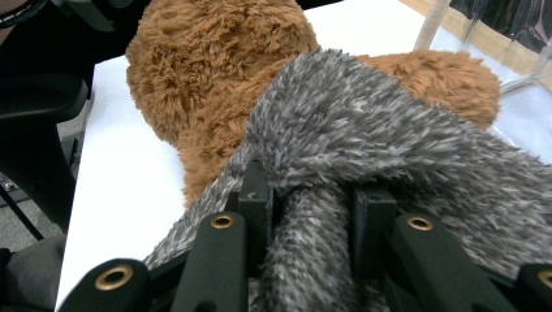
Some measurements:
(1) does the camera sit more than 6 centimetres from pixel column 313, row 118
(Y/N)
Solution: Y.
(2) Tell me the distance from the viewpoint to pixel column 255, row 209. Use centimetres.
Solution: It's roughly 7 centimetres from the lens.
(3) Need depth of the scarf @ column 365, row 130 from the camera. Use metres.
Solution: Maybe 0.08 metres.
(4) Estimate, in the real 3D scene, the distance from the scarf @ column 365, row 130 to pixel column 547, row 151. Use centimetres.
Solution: Roughly 29 centimetres.
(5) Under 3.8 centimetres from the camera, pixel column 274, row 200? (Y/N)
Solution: N.
